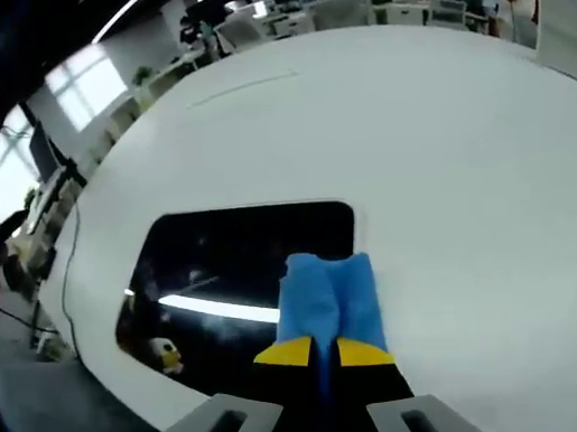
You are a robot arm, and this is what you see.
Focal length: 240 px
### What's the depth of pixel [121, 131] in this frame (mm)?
3480 millimetres

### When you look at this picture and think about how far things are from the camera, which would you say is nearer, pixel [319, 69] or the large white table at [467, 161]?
the large white table at [467, 161]

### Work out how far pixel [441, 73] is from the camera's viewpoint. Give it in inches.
11.7 inches

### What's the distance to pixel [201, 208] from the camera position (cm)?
24.2 centimetres

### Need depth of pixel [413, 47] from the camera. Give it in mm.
426 millimetres

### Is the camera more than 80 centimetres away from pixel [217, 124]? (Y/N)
N

